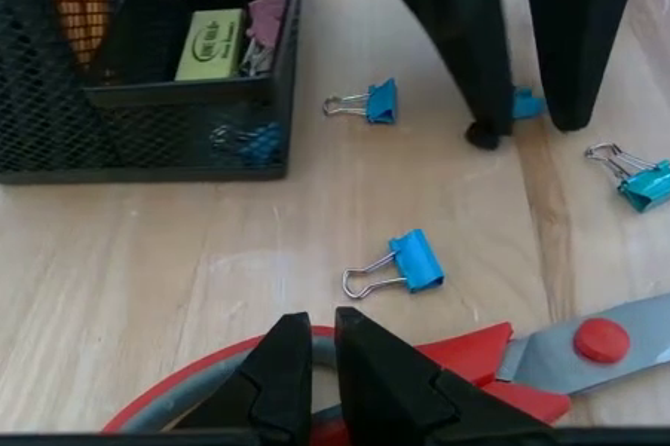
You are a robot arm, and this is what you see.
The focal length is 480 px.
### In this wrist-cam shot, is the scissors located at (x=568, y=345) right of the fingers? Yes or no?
yes

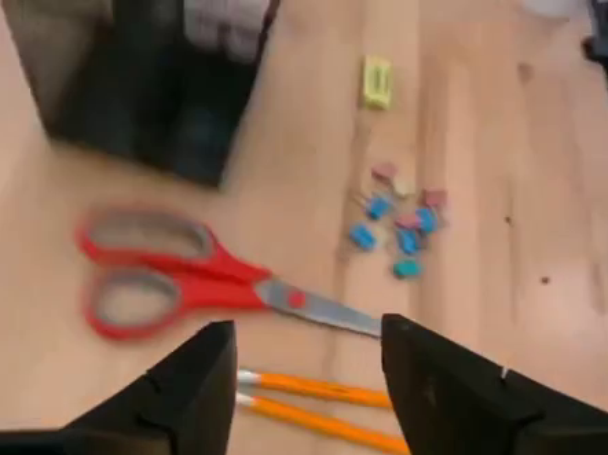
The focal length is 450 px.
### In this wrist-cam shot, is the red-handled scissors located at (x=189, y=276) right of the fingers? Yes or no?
no

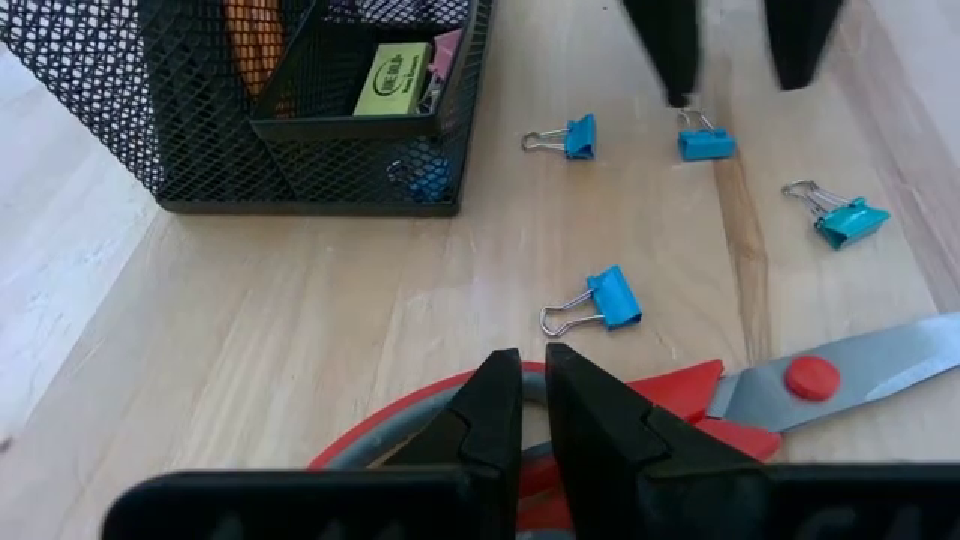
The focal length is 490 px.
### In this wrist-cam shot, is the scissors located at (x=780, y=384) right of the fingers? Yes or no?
yes

